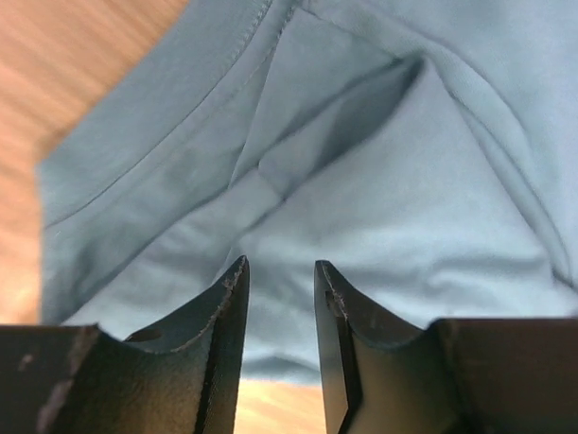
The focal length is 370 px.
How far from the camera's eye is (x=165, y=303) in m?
0.176

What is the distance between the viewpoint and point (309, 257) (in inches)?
6.76

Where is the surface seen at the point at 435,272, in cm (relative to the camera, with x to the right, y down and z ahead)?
(7.4, 2.8, 18.6)

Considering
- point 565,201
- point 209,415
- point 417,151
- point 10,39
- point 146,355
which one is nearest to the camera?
point 146,355

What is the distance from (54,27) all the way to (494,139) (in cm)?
16.0

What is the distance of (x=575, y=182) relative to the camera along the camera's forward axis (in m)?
0.165

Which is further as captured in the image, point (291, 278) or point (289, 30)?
point (291, 278)

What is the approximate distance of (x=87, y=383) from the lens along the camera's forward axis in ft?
0.110

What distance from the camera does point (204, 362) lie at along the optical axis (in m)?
0.064

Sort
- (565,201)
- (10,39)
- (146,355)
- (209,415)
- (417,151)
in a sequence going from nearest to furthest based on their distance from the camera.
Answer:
(146,355) → (209,415) → (10,39) → (417,151) → (565,201)

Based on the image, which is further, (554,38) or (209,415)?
(554,38)

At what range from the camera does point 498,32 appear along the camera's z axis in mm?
122

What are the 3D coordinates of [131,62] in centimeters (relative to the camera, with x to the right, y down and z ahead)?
(-5.0, -4.9, 11.9)

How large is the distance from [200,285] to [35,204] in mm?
74

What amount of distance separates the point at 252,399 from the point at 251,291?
10.6 centimetres

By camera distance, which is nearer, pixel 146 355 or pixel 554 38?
pixel 146 355

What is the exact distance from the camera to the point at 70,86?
12.1 centimetres

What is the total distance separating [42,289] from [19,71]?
9.5 cm

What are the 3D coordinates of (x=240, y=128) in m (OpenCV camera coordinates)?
(-0.017, -0.032, 0.134)

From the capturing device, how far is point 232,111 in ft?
0.429

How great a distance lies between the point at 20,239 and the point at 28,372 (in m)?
0.149

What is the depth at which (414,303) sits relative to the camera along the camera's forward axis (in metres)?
0.193
